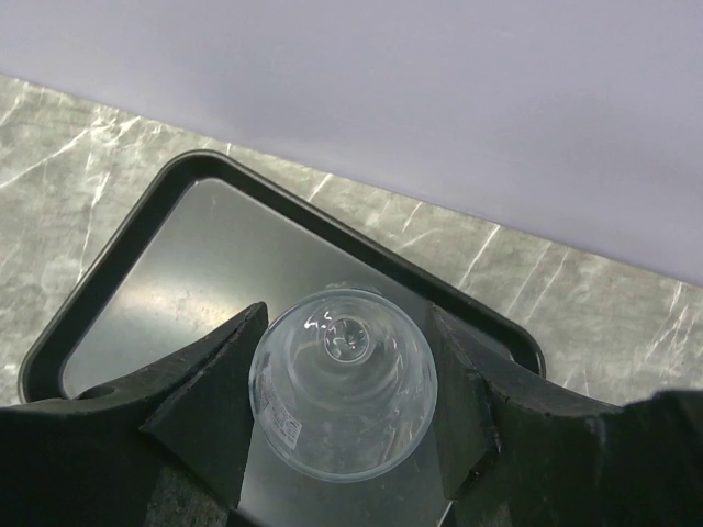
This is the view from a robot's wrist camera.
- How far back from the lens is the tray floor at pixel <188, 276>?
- Around 0.351 metres.
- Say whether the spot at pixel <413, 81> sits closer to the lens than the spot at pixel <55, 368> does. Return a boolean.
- True
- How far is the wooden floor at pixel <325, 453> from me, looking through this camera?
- I don't see any wooden floor in this image.
